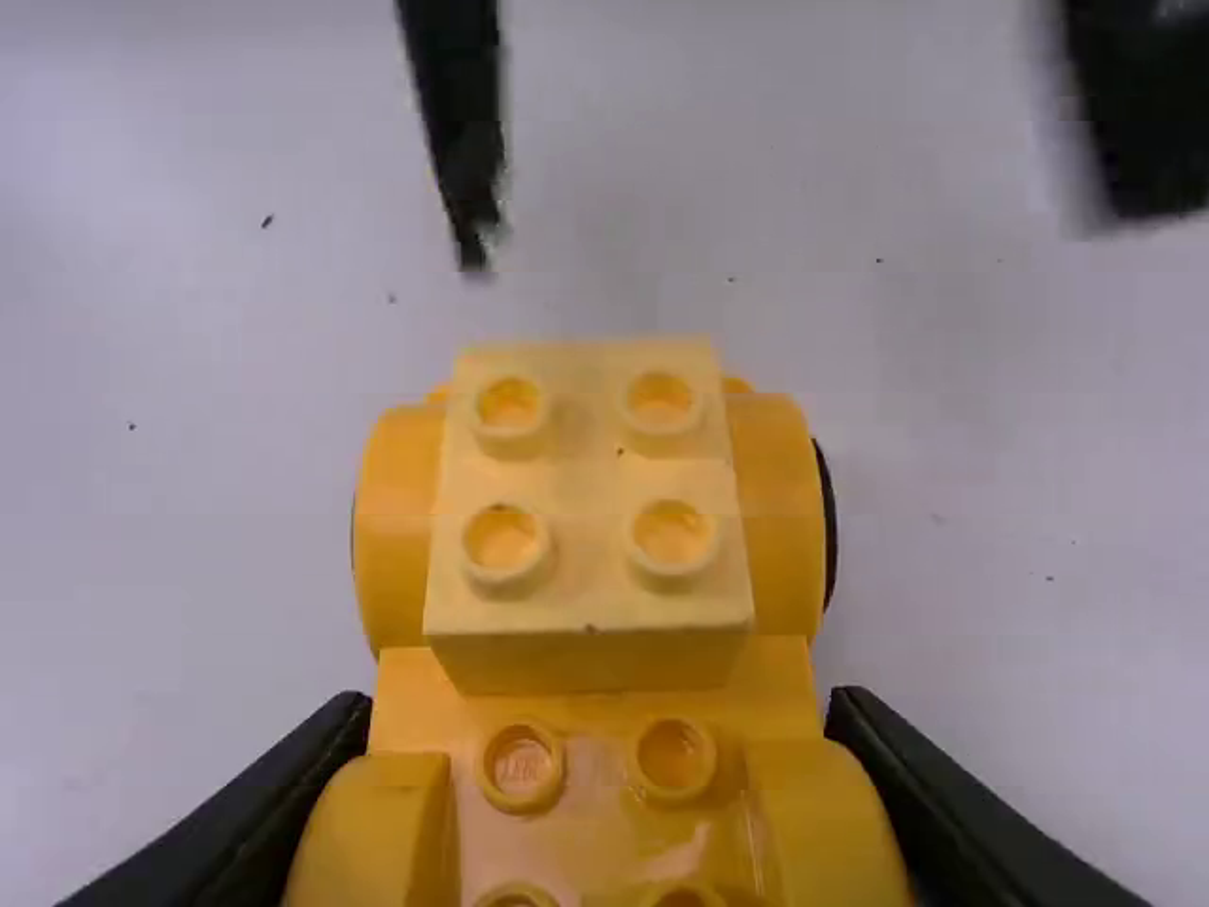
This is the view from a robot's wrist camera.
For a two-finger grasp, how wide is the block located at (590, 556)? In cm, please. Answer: Close to 3.2 centimeters.
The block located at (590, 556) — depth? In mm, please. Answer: Roughly 75 millimeters from the viewpoint.
